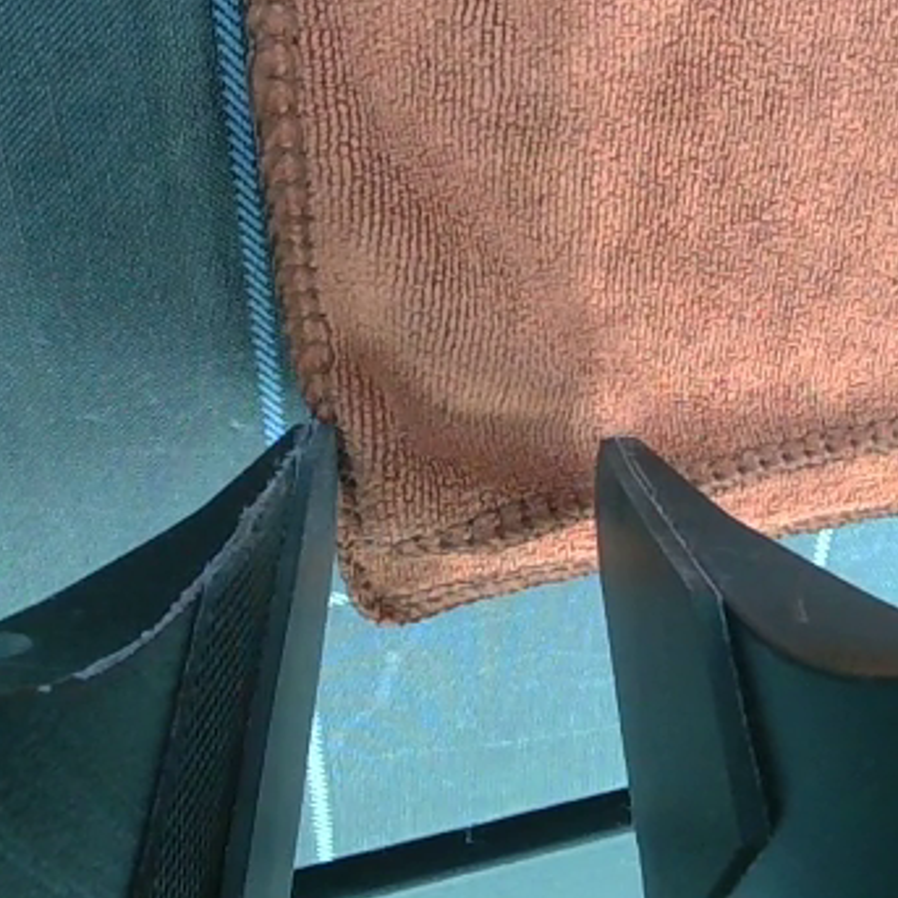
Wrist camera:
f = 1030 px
Counting only the direction the gripper points, the brown towel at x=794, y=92 is ahead of the jaw tips by 42 mm.
Compared with the fingertips, the brown towel sits off to the side by 49 mm right.
